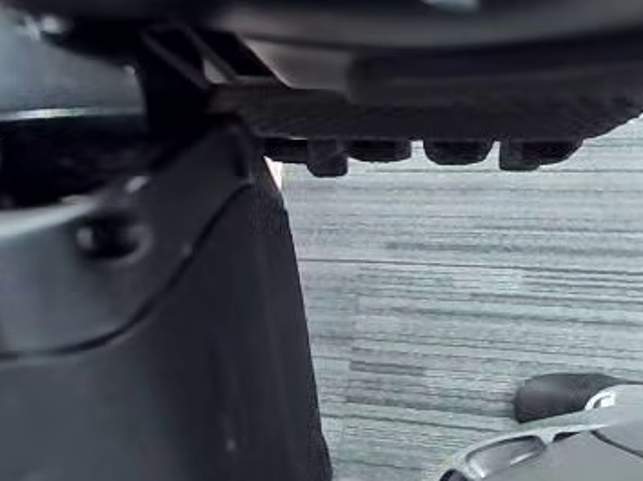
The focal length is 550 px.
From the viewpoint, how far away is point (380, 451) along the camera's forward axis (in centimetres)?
59.8

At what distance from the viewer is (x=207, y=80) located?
67mm

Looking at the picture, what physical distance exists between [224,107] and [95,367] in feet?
0.124

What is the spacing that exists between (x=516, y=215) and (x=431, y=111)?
588 mm

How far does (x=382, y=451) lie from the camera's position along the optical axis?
598mm

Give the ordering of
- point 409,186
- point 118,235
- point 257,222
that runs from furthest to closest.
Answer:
point 409,186
point 257,222
point 118,235

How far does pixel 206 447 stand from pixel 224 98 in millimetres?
43

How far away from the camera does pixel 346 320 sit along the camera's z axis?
0.655m

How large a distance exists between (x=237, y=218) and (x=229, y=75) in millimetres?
17

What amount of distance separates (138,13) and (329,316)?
0.623 m

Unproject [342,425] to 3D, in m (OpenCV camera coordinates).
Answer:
(0.024, 0.215, 0.620)

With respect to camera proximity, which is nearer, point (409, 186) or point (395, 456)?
point (395, 456)

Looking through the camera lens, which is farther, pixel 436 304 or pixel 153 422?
pixel 436 304

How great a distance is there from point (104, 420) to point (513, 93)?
0.052 m

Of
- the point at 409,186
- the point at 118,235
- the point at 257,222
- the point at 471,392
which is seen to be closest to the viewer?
the point at 118,235

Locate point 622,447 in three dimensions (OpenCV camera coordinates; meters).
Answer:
(0.042, 0.029, 0.071)

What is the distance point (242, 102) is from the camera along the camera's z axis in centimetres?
7.6

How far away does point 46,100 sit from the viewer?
0.057 metres

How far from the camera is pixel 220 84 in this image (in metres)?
0.070

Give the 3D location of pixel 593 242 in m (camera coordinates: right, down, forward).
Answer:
(0.305, 0.002, 0.589)

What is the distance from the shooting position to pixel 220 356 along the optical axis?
0.187ft

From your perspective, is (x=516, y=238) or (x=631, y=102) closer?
(x=631, y=102)

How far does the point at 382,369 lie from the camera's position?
62.4 cm
